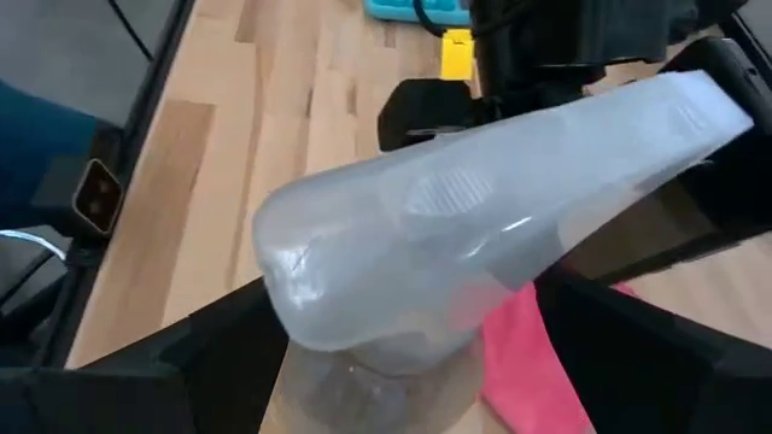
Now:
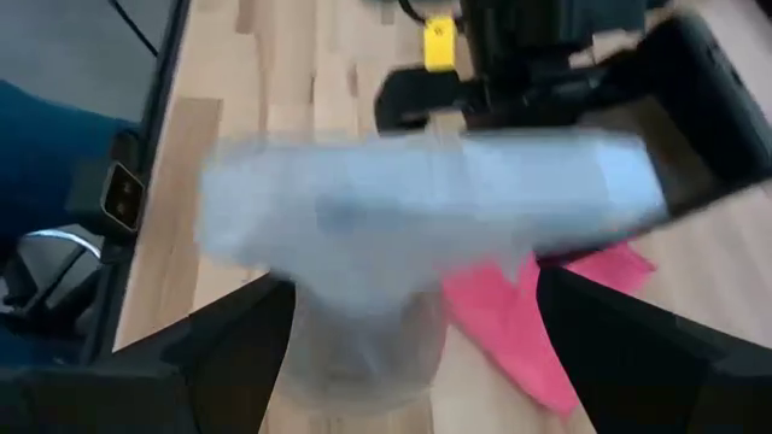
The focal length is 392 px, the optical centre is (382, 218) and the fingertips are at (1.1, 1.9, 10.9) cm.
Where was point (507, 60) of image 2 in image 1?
[520, 83]
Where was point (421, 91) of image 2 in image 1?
[432, 104]
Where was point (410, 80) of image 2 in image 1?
[423, 91]
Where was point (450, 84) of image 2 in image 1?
[464, 100]
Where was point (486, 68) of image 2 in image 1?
[496, 90]
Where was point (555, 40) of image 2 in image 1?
[576, 60]
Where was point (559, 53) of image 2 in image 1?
[572, 83]
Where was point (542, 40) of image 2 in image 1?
[561, 60]
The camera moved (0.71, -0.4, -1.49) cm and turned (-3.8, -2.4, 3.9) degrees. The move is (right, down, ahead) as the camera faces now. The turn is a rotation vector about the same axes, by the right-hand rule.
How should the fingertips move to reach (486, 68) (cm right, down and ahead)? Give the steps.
Match in image 1: (496, 90)
Lens distortion: small
Corrected for the turn = (496, 90) rotated by (3.8, 2.4, -3.9) degrees = (507, 50)
Shift in x = 507 - 486 = 21 px
Pixels from centre = 507 - 382 = 125 px
Depth = (focal length * move right - pixels from centre * move ahead) / shift = (392 * 0.71 - 125 * (-1.49)) / 21 = (278.32 - (-186.25)) / 21 = 464.57 / 21 = 22.1 cm
Right of the camera = (x - centre x) * depth / focal length = (486 - 382) * 22.1 / 392 = 5.9 cm
Down from the camera = (y - centre y) * depth / focal length = (68 - 218) * 22.1 / 392 = -8.5 cm
From the fingertips = (right, down, depth) - fingertips = (5.9, -8.5, 22.1) - (1.1, 1.9, 10.9) = (4.8, -10.4, 11.2) cm
Is that point where the fingertips would close? no
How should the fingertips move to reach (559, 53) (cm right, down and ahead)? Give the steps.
Match in image 1: (572, 83)
Lens distortion: small
Corrected for the turn = (572, 83) rotated by (3.8, 2.4, -3.9) degrees = (587, 36)
Shift in x = 587 - 559 = 28 px
Pixels from centre = 587 - 382 = 205 px
Depth = (focal length * move right - pixels from centre * move ahead) / shift = (392 * 0.71 - 205 * (-1.49)) / 28 = (278.32 - (-305.45)) / 28 = 583.77 / 28 = 20.8 cm
Right of the camera = (x - centre x) * depth / focal length = (559 - 382) * 20.8 / 392 = 9.4 cm
Down from the camera = (y - centre y) * depth / focal length = (53 - 218) * 20.8 / 392 = -8.8 cm
From the fingertips = (right, down, depth) - fingertips = (9.4, -8.8, 20.8) - (1.1, 1.9, 10.9) = (8.3, -10.7, 9.9) cm
Is that point where the fingertips would close? no
